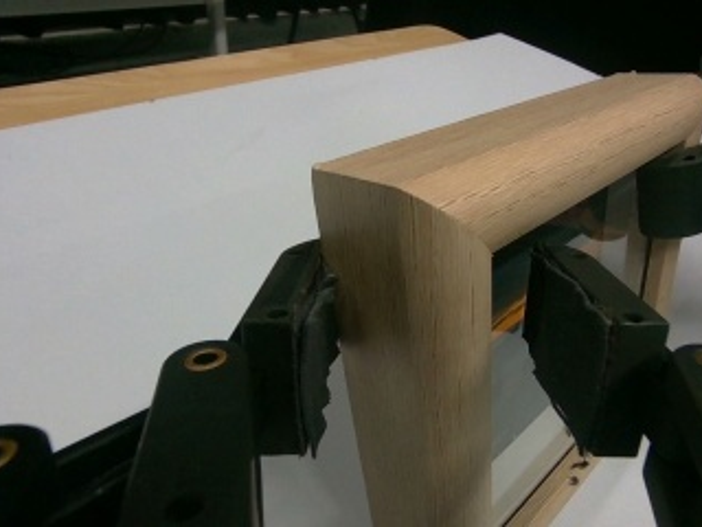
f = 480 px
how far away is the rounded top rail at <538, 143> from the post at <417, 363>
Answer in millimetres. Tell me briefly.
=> Going straight from the post at <417, 363> to the rounded top rail at <538, 143> covers 46 millimetres.
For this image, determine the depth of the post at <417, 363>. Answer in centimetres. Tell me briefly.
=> Along the camera's viewing axis, the post at <417, 363> is 7.8 centimetres out.
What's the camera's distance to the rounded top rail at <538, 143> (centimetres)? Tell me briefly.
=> From the lens, the rounded top rail at <538, 143> is about 8.6 centimetres away.
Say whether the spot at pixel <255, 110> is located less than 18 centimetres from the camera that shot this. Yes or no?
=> No
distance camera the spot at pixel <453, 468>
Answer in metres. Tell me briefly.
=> From where the picture was taken, the spot at pixel <453, 468> is about 0.083 metres away.
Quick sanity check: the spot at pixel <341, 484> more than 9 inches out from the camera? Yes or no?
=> No
